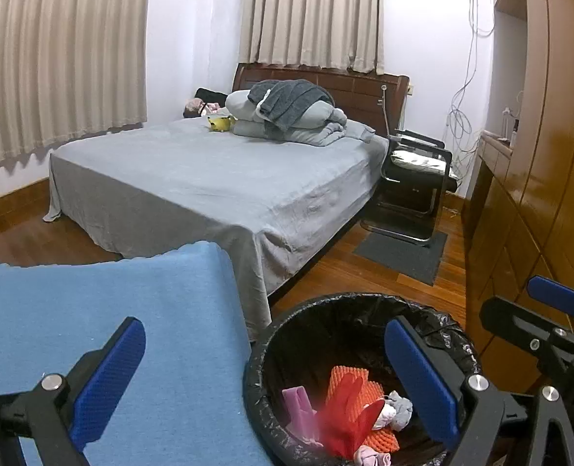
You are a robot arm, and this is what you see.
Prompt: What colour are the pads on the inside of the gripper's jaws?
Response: The pads on the gripper's jaws are blue.

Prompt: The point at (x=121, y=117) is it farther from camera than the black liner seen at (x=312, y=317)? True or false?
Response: true

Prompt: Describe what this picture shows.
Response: A gripper is held over a black-lined bin with a few colourful items inside, in a bedroom with a large bed, a chair and a blue-covered surface.

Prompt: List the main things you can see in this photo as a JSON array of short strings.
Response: ["bed", "pillows", "curtains", "chair", "floor mat", "wooden cabinet", "hanging cables", "blue cloth", "bin with a black liner", "gripper jaws"]

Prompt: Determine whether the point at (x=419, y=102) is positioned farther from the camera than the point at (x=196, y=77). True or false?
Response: false

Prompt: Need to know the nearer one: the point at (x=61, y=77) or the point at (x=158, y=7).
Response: point at (x=61, y=77)

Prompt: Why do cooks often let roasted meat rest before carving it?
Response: Resting helps the meat keep more of its juices when it is cut.

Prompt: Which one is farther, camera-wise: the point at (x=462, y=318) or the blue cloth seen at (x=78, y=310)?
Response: point at (x=462, y=318)

